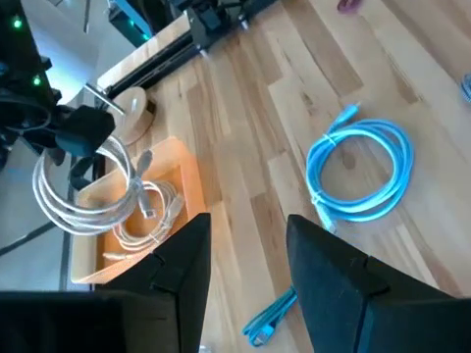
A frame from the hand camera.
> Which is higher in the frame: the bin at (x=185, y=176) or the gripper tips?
In the frame, the bin at (x=185, y=176) appears higher than the gripper tips.
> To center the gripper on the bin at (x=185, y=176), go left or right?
The lateral correction needed for the bin at (x=185, y=176) is to the left.
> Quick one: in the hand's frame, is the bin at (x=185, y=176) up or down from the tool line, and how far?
The up/down move of the end effector in its own frame that lines it up with the bin at (x=185, y=176) is 0.115 m down.
